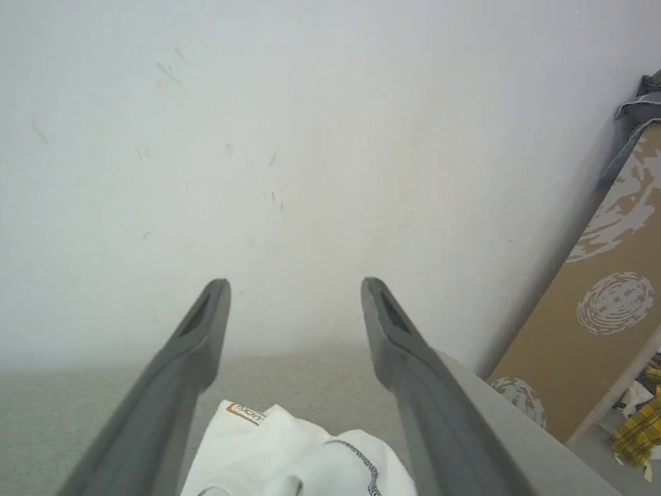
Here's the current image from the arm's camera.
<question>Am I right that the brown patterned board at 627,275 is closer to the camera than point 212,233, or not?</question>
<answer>No.</answer>
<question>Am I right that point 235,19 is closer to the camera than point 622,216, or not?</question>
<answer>Yes.</answer>
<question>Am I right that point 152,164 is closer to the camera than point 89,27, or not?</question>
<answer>No.</answer>
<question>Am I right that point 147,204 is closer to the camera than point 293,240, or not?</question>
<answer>Yes.</answer>
